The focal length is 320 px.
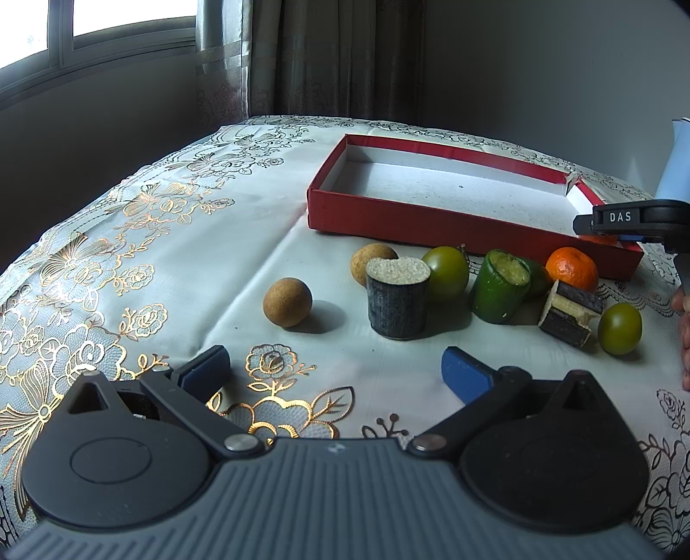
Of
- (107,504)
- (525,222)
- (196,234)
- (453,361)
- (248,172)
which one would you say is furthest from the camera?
(248,172)

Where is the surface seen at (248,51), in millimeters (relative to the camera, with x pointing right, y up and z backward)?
(-198, 503, -582)

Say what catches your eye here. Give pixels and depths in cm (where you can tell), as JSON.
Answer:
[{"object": "floral tablecloth", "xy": [129, 267], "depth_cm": 20.8}, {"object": "brown round fruit", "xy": [287, 302], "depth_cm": 16.3}, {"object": "shallow red box", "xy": [388, 215], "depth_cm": 22.6}, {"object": "small green fruit", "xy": [620, 328]}, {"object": "orange mandarin", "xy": [571, 267], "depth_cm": 18.0}]

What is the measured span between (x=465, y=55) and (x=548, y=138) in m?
0.458

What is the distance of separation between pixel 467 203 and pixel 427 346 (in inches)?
7.63

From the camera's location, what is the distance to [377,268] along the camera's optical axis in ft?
0.556

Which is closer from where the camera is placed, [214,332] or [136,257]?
[214,332]

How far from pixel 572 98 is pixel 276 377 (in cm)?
131.8

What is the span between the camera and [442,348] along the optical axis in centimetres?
16.2

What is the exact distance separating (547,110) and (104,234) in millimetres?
1338

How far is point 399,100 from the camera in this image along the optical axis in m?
1.147

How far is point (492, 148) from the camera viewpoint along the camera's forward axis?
19.99 inches

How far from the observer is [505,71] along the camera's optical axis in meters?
0.927

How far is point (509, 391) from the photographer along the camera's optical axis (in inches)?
3.02

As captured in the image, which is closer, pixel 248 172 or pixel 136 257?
pixel 136 257

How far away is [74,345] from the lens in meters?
0.144

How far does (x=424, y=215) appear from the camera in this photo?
0.717 ft

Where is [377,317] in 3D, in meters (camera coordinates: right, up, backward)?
(0.022, -0.023, -0.168)
